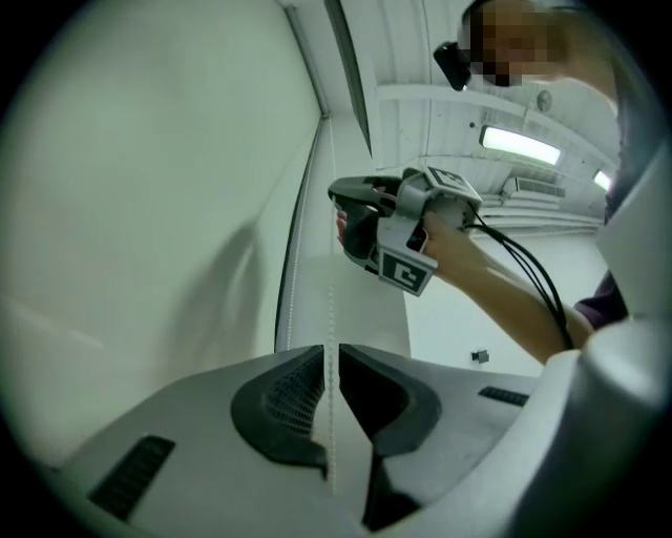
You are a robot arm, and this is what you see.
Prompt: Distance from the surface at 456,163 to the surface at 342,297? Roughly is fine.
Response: I'd say 210 cm.

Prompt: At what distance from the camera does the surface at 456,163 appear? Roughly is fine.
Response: Around 134 cm.

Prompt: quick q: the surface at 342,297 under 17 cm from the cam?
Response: Nope.

